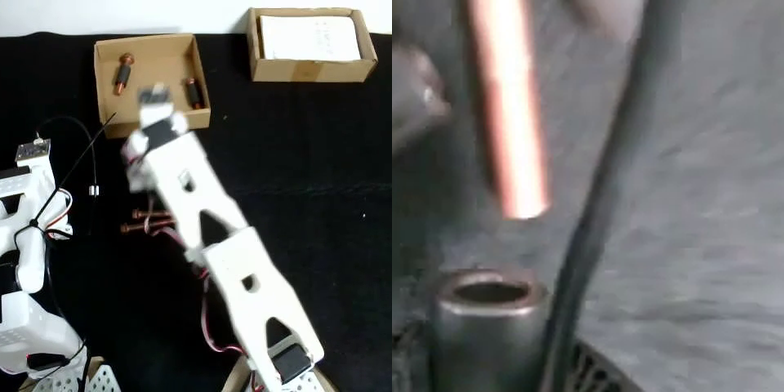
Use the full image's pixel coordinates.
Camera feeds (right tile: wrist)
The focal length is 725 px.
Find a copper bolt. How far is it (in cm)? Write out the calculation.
Location: (495, 51)
Edges: (471, 40), (530, 34)
Size in pixels = sqrt((530 - 471)^2 + (40 - 34)^2) = 59 px
Real size ≈ 1.3 cm
Depth = focal length * real size / size in pixels = 725 * 1.3 / 59 = 16.0 cm
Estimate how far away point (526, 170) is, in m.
0.16
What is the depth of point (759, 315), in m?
0.17
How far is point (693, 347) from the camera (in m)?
0.17
